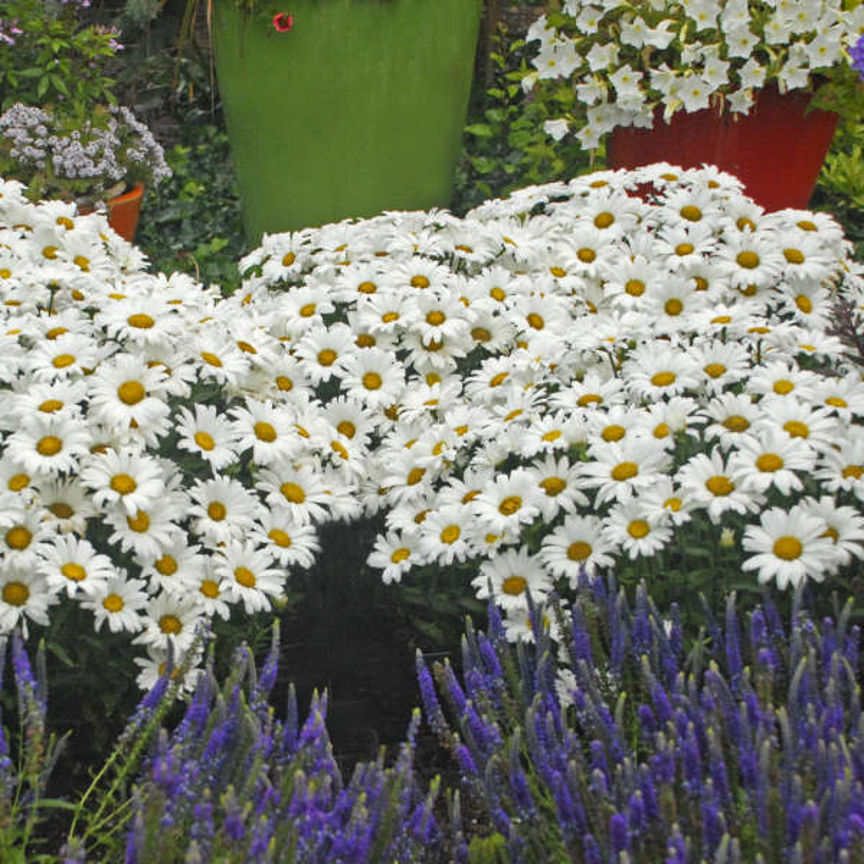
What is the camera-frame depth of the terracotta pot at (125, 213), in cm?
466.0
